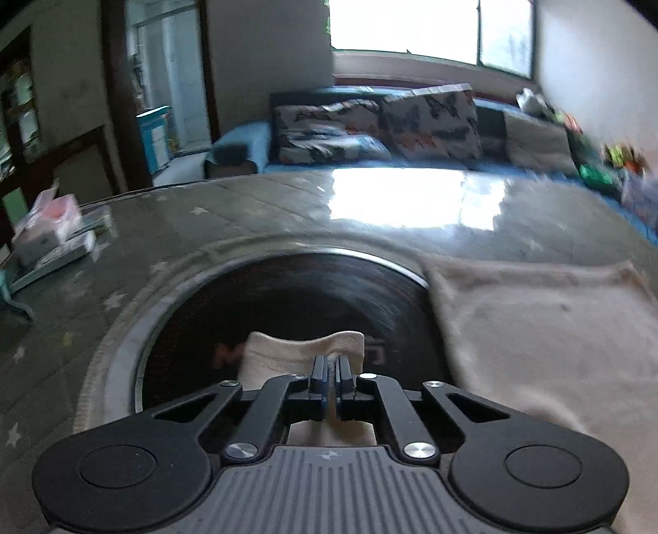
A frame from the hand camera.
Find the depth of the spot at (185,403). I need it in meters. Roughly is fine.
0.08 meters.
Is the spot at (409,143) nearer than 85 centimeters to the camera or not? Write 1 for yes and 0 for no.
0
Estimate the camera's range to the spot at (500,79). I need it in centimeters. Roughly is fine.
201 centimeters.
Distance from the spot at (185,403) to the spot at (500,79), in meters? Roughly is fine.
3.24 meters.
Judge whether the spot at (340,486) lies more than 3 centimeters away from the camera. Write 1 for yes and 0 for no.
1
